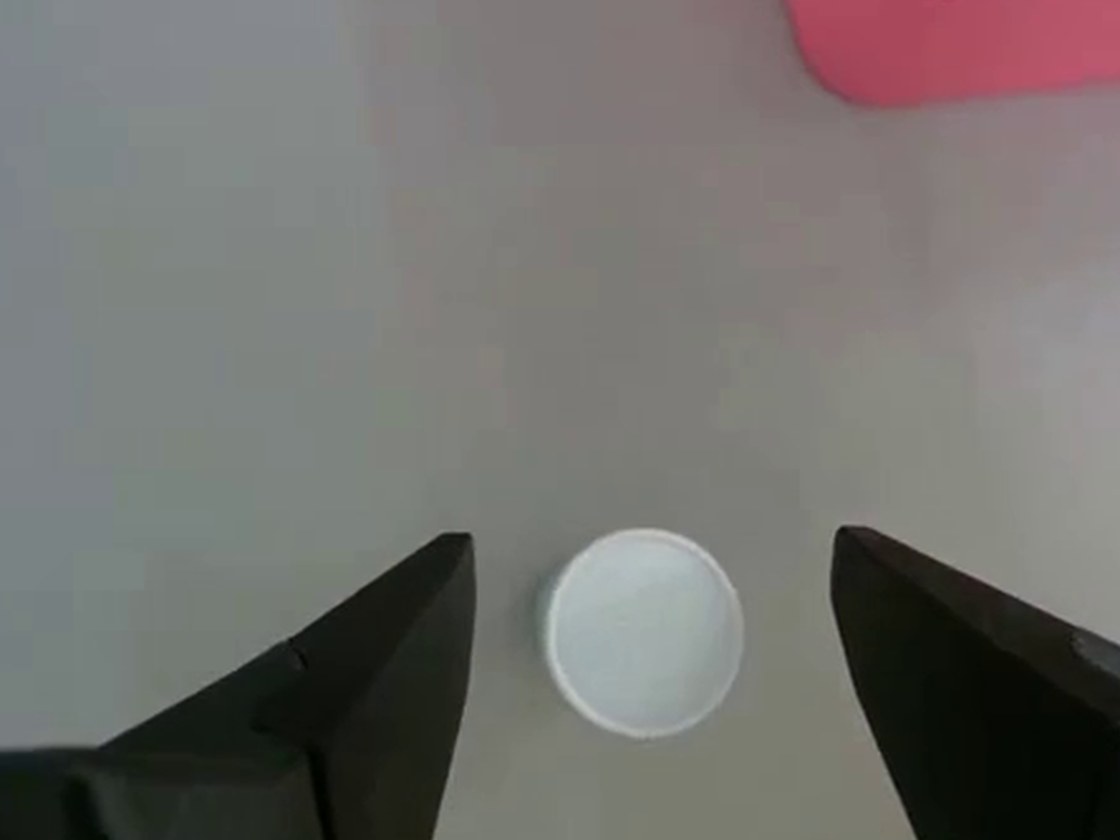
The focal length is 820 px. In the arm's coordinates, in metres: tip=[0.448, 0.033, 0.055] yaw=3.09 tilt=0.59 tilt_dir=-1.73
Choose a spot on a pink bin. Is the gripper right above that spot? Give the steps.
Pink bin: at (904, 44)
Spot straight below the gripper: (673, 571)
Error right in the image ≈ 0.054 m
Error up in the image ≈ 0.107 m
Image right, in the arm's axes = (cos(yaw), sin(yaw)) = (cos(3.09), sin(3.09)) = (-0.999, 0.052)
Image up, in the arm's axes = (-sin(yaw), cos(yaw)) = (-0.052, -0.999)
Move = error right * image right + error up * image up = 0.054 * (-0.999, 0.052) + 0.107 * (-0.052, -0.999) = (-0.060, -0.104) m
Goal = tip + move = (0.448, 0.033) + (-0.060, -0.104) = (0.388, -0.071) m
Distance to move = sqrt((-0.060)^2 + (-0.104)^2) = 0.120 m
Lined up (within 0.02 m)? 0.120 >= 0.02, so no
